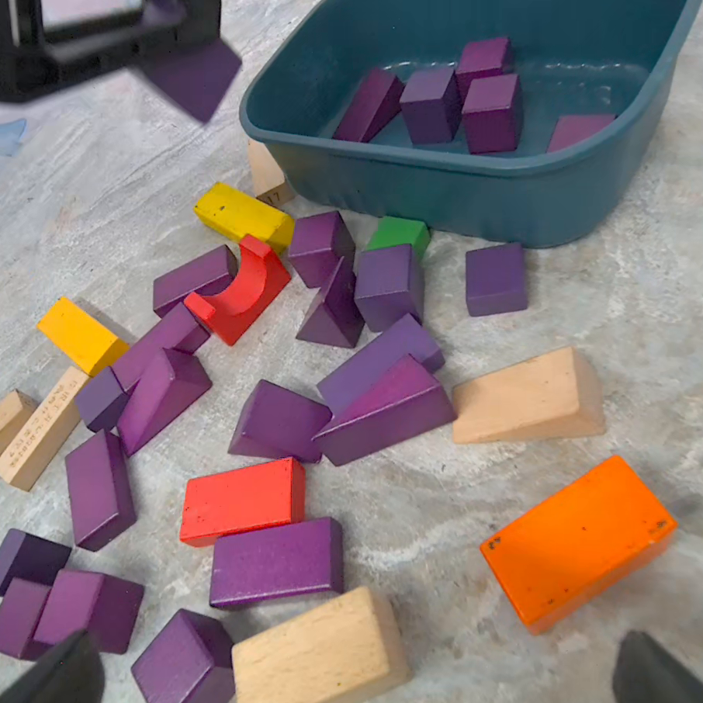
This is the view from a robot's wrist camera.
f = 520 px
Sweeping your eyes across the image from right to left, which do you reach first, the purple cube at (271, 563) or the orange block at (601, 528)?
the orange block
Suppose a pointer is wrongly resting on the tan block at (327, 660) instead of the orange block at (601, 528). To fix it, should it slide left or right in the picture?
right
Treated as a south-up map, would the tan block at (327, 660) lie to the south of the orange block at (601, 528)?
no
